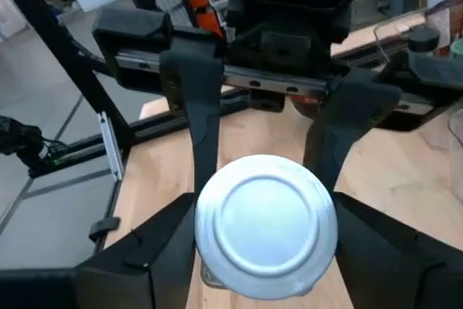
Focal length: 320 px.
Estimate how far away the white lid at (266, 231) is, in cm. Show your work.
Physical span ≈ 4.5 cm
Endpoints: (266, 155), (266, 299)
Span in the image = 299 − 155 = 144 px
Distance from the camera = focal length × physical span ÷ span in the image = 320 × 4.5 ÷ 144 = 10.0 cm
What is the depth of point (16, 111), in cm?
361.8
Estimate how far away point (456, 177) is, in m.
0.42
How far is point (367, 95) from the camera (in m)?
0.15
